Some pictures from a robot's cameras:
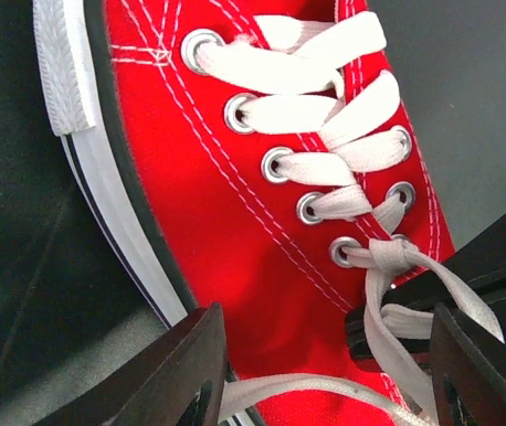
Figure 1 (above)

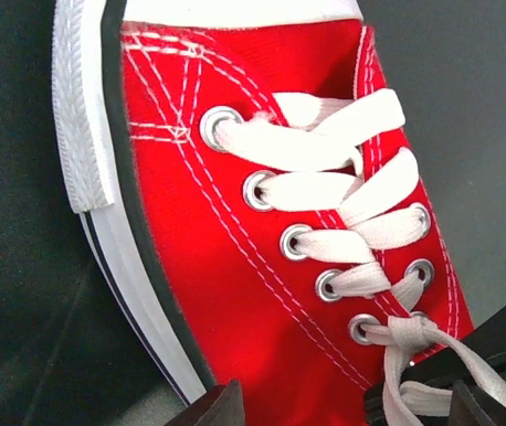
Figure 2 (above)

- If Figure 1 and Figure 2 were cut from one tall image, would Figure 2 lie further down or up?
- Up.
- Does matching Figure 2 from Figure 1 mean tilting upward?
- Yes.
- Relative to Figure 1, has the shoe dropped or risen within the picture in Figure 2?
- Dropped.
